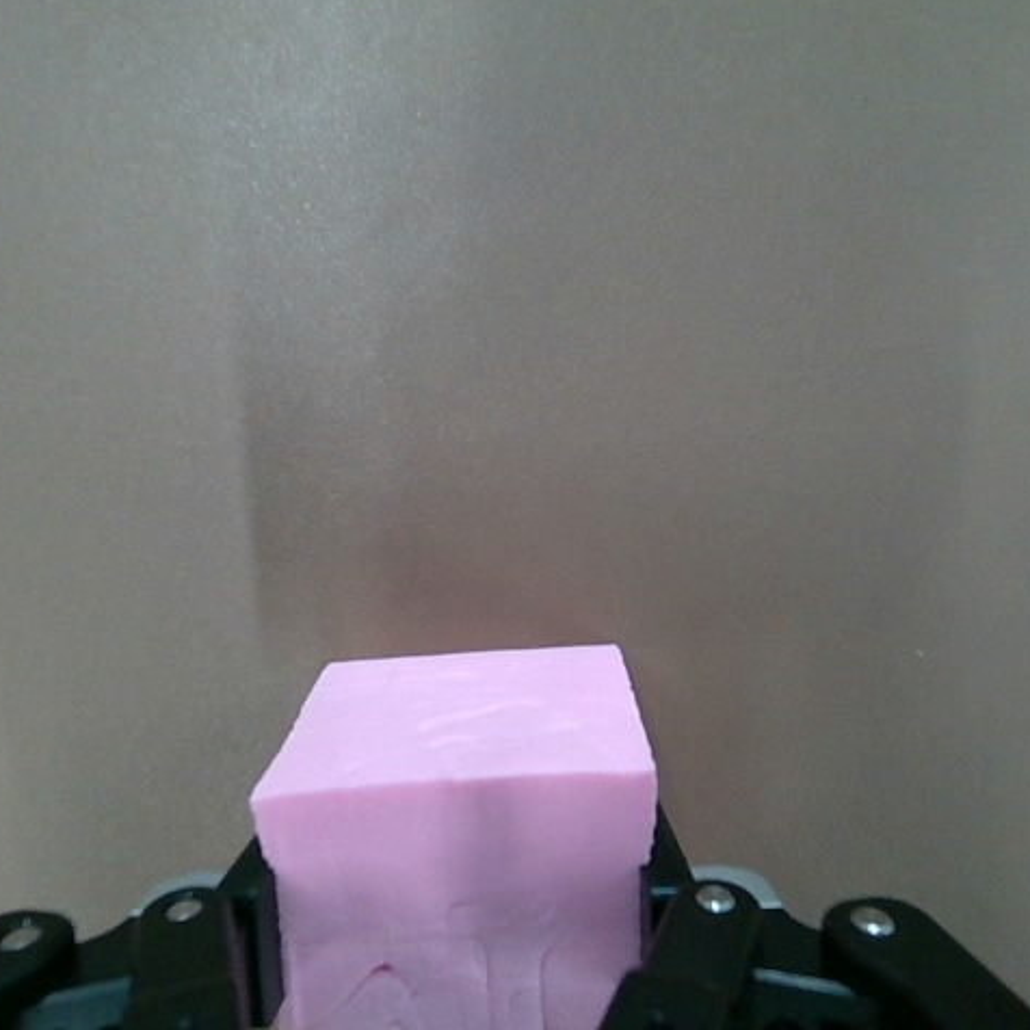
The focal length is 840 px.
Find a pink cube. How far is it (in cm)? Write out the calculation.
Pixel: (457, 803)
Edges: (258, 837), (650, 837)
Size in pixels = 650 - 258 = 392 px
Physical size ≈ 5.7 cm
Distance = focal length · physical size / size in pixels = 840 · 5.7 / 392 = 12.2 cm
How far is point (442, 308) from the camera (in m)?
0.169
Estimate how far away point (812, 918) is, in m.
0.191
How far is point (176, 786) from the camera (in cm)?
18.3
